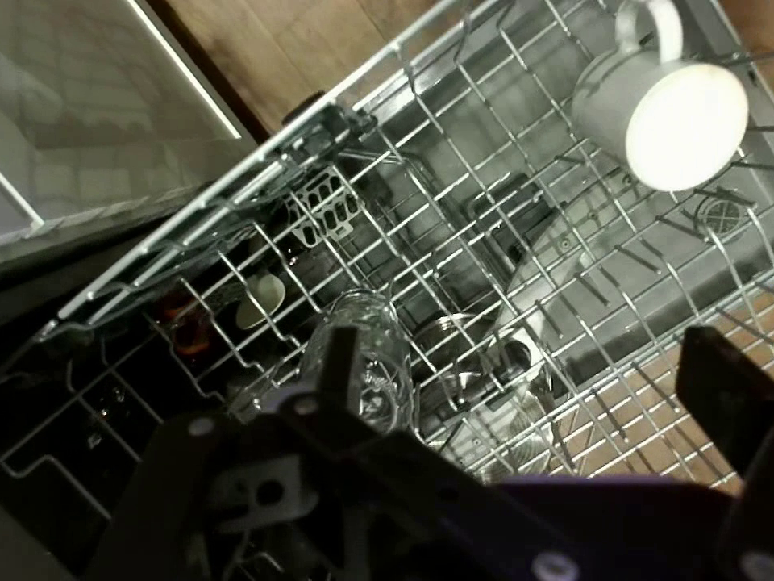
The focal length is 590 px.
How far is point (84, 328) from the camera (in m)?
0.36
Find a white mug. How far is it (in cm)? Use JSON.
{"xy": [661, 103], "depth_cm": 36.7}
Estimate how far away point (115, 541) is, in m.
0.08
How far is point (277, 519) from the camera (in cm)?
11.5
